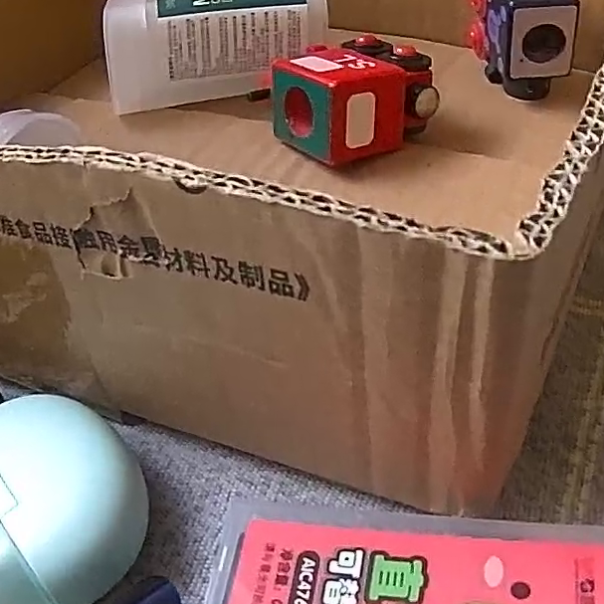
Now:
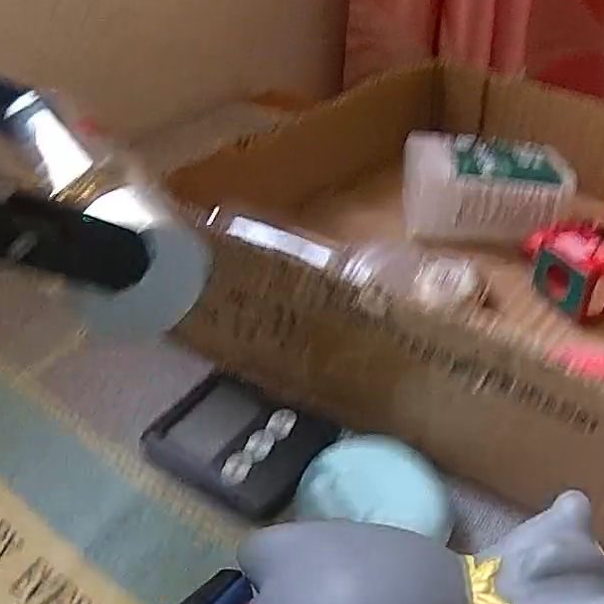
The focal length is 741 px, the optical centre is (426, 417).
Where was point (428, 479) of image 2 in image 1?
[102, 439]
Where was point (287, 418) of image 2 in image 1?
out of view
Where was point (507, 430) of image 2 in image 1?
[182, 335]
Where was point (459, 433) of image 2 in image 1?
[128, 357]
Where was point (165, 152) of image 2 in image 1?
out of view
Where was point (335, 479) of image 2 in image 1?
out of view
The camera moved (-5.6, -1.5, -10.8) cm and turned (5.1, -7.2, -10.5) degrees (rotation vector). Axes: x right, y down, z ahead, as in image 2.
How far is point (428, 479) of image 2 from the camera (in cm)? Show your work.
Same point in image 1: (102, 439)
Lens distortion: too large to triangulate
Estimated depth: about 27.1 cm
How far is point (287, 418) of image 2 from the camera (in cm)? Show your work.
Same point in image 1: out of view, so can't triangulate
Estimated depth: about 30.1 cm
